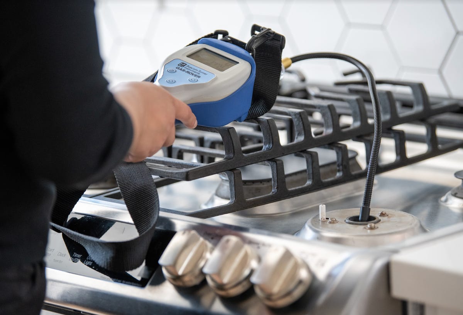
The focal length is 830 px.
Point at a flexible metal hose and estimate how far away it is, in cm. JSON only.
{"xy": [376, 122], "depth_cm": 104.4}
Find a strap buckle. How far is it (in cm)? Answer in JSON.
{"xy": [263, 37], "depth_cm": 112.6}
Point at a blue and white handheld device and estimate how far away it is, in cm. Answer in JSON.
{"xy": [210, 80], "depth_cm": 104.3}
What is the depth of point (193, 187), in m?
1.28
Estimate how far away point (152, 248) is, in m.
0.96
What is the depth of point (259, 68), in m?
1.11
